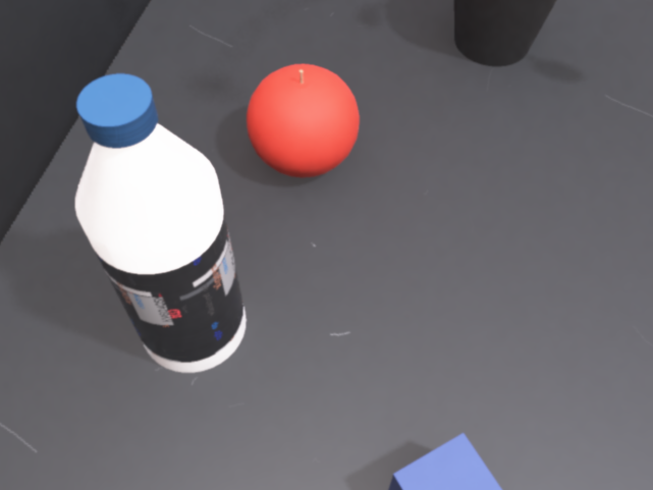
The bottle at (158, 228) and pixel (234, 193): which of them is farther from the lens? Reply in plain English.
Pixel (234, 193), it's more distant.
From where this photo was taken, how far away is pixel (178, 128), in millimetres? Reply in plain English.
Looks like 537 millimeters.
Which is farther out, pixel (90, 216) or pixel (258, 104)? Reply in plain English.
Pixel (258, 104) is the more distant one.
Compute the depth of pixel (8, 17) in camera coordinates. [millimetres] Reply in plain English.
Depth: 774 millimeters.
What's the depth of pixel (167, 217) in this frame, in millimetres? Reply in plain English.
302 millimeters from the camera.
